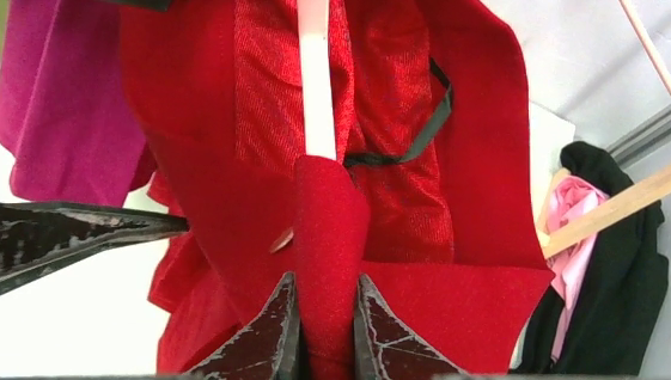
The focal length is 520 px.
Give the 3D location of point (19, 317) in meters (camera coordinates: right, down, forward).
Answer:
(-0.288, 0.116, 0.461)

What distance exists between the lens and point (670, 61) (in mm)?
642

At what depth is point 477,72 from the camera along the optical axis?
234 millimetres

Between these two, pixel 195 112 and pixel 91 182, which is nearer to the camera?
pixel 195 112

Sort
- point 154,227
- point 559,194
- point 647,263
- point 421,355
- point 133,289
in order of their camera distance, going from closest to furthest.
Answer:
point 421,355 → point 154,227 → point 133,289 → point 647,263 → point 559,194

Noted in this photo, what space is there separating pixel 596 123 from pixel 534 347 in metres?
0.37

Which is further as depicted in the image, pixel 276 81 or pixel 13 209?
pixel 276 81

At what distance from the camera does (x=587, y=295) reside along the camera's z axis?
0.55 meters

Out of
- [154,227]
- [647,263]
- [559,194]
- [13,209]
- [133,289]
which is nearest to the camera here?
[13,209]

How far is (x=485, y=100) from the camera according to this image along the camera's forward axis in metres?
0.24

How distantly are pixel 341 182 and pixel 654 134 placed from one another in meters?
0.73

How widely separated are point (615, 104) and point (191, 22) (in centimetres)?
68.1

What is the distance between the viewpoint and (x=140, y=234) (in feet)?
0.54

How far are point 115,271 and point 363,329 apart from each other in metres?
0.46

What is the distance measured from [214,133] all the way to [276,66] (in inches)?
1.35

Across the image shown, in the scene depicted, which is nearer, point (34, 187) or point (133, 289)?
point (34, 187)

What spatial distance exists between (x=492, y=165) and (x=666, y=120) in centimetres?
58.2

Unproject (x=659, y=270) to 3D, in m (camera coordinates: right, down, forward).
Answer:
(0.358, 0.090, 0.563)

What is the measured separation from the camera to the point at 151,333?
484 millimetres

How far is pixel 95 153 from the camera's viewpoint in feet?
0.93

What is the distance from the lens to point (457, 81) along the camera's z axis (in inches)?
9.35

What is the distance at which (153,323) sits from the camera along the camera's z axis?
48.8 centimetres

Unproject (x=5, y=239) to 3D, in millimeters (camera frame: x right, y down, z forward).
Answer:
(-73, 11, 113)
